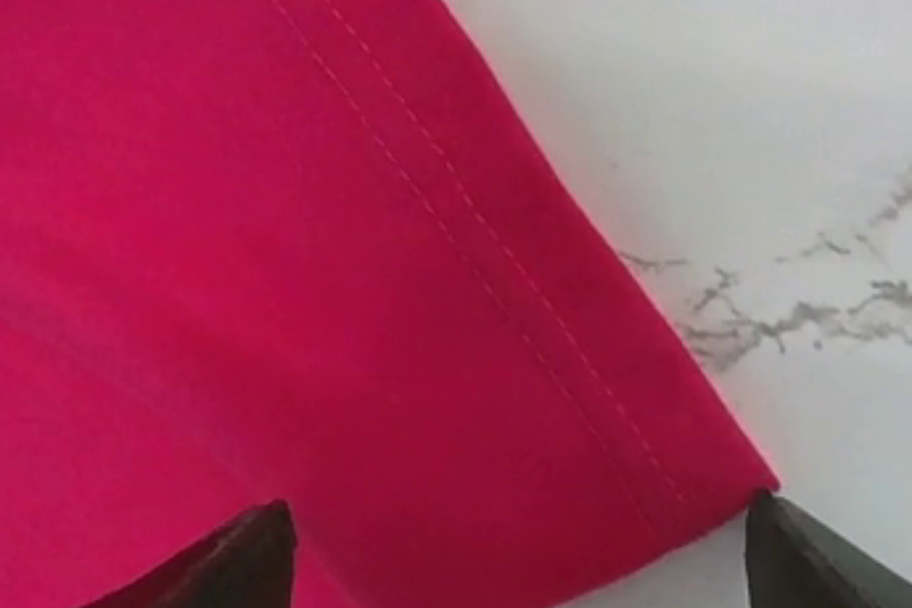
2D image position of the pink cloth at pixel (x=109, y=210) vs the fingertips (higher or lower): higher
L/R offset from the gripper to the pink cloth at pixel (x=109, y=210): 3 inches left
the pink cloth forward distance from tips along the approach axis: 2 inches
